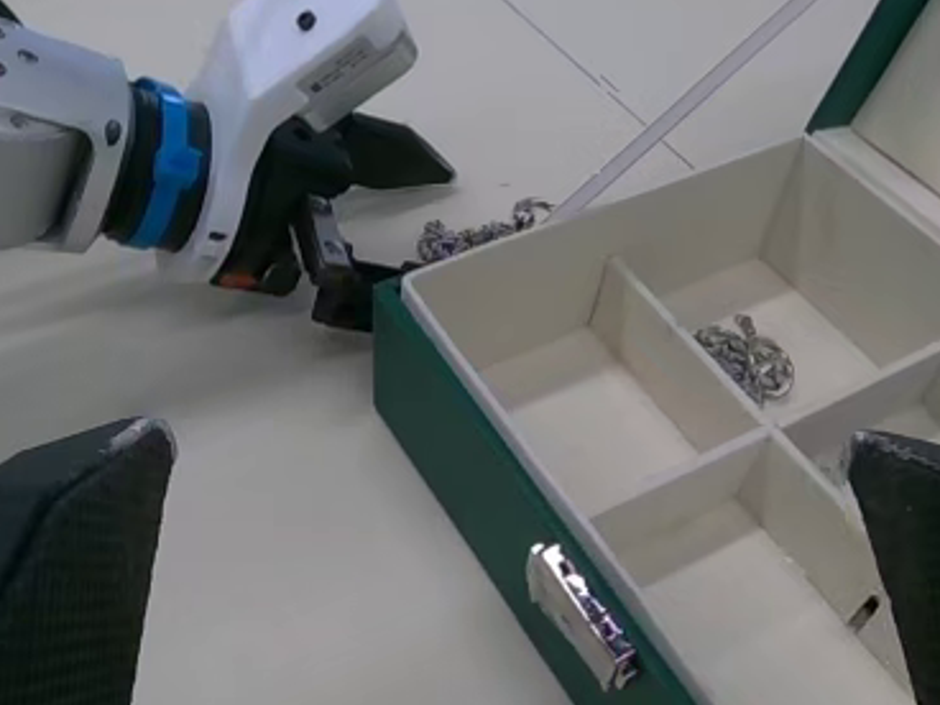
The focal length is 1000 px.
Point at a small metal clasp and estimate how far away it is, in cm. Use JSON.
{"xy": [573, 598], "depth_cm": 22.9}
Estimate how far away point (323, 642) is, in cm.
27.5
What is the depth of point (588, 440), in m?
0.322
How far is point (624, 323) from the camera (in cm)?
33.4
